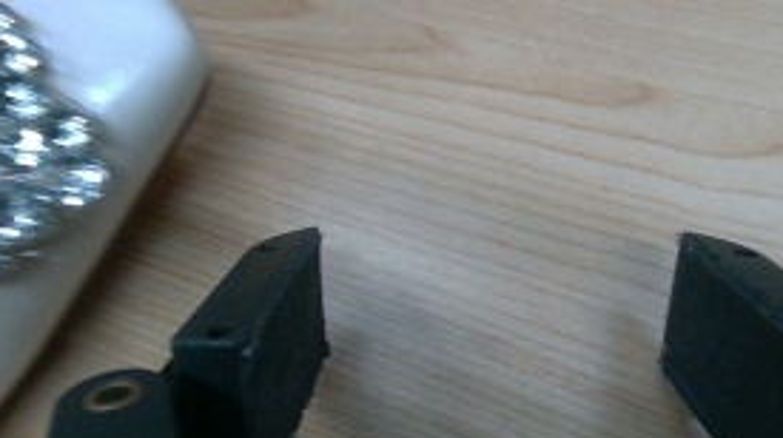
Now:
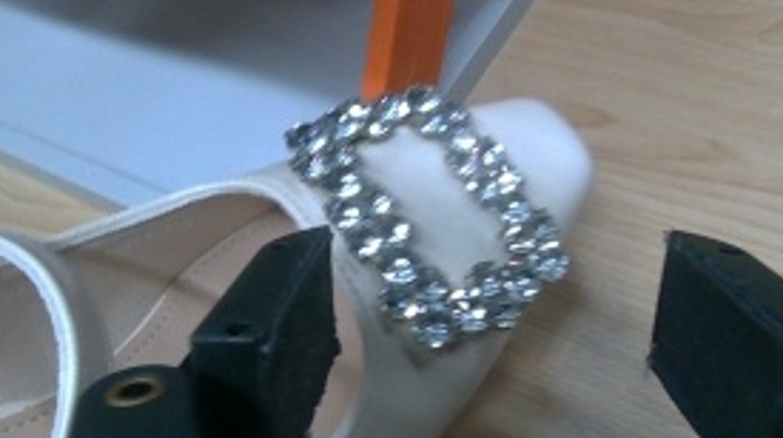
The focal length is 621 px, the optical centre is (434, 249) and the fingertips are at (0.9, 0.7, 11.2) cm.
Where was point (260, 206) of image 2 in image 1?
out of view
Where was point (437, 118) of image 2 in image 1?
out of view
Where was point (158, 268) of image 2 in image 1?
out of view
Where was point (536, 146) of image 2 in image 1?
[93, 14]
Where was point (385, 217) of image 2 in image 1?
out of view
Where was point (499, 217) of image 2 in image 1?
out of view
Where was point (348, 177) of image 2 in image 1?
out of view
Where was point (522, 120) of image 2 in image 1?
out of view
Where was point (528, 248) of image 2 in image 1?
[33, 155]
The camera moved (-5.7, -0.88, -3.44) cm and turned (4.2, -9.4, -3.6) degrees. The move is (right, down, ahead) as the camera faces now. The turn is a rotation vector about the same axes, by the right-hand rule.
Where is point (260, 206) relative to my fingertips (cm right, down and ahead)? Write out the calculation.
Same point in image 1: out of view, so can't triangulate
Depth ~ 14.5 cm
Right of the camera = (x - centre x) * depth / focal length = (260 - 434) * 14.5 / 621 = -4.1 cm
Down from the camera = (y - centre y) * depth / focal length = (206 - 249) * 14.5 / 621 = -1.0 cm
Offset = (right, down, depth) - fingertips = (-4.1, -1.0, 14.5) - (0.9, 0.7, 11.2) = (-5.0, -1.7, 3.3) cm
Would closing now pinch that exact spot? no
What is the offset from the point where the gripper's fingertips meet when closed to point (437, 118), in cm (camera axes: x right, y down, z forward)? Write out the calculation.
Same point in image 1: out of view, so can't triangulate
Depth ~ 13.5 cm
Right of the camera = (x - centre x) * depth / focal length = (437 - 434) * 13.5 / 621 = 0.1 cm
Down from the camera = (y - centre y) * depth / focal length = (118 - 249) * 13.5 / 621 = -2.8 cm
Offset = (right, down, depth) - fingertips = (0.1, -2.8, 13.5) - (0.9, 0.7, 11.2) = (-0.8, -3.5, 2.3) cm
Would closing now pinch that exact spot? no
